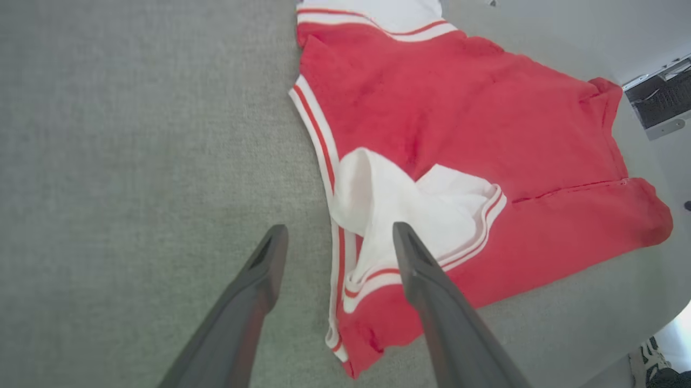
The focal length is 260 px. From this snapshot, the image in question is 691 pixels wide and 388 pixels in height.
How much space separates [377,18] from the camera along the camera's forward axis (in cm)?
22.4

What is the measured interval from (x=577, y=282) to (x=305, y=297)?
10.82 inches

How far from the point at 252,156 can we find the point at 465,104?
188mm

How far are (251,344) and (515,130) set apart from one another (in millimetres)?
292

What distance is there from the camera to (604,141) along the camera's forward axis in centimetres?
32.9

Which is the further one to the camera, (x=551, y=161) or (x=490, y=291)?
(x=551, y=161)

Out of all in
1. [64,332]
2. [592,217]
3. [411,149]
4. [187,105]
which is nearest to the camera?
[64,332]

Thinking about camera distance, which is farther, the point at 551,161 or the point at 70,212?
the point at 551,161

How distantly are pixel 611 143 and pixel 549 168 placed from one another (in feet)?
0.54

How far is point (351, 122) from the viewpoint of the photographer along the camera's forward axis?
7.38 inches

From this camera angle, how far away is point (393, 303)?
0.16m

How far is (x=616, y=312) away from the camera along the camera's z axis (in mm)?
278

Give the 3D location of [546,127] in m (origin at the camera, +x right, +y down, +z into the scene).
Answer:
(0.216, -0.084, 0.281)

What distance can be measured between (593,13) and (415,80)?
0.91 metres

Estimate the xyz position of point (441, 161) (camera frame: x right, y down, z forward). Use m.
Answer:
(0.074, -0.034, 0.208)

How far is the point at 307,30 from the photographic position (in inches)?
7.64

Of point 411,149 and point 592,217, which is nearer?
point 411,149

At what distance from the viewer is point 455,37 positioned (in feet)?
0.83

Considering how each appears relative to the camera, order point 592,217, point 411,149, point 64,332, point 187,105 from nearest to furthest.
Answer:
point 64,332, point 187,105, point 411,149, point 592,217

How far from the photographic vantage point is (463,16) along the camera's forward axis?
30.0 centimetres

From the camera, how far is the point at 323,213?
17.1 centimetres

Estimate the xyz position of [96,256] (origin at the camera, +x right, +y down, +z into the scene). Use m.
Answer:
(-0.124, 0.026, 0.125)

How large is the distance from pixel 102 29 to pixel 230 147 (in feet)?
0.36
